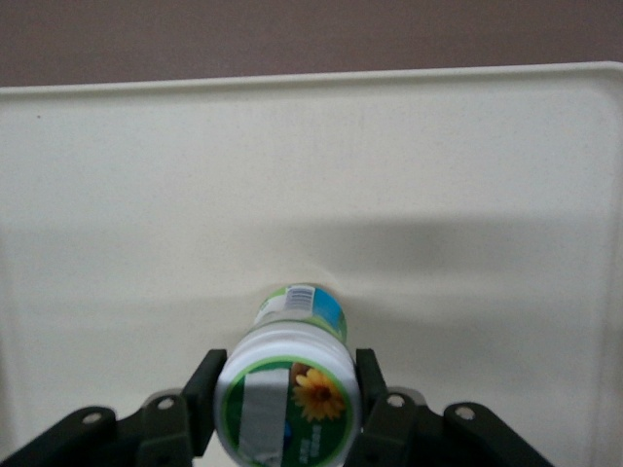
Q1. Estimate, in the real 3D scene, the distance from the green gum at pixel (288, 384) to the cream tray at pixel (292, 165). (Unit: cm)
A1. 11.8cm

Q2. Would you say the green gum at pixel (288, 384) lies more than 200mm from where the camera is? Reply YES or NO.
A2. NO

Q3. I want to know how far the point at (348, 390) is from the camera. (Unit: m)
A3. 0.128m

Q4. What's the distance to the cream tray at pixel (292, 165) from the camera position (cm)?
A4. 20.6cm

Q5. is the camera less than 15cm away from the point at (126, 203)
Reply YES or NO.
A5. NO

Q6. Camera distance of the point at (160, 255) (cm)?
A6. 21.8cm

